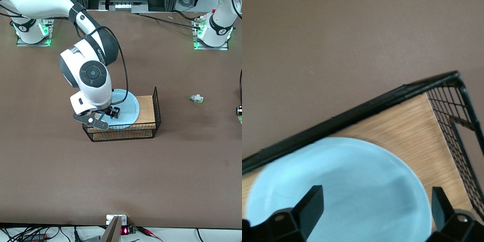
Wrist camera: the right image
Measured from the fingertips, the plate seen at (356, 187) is 5.7 centimeters away.
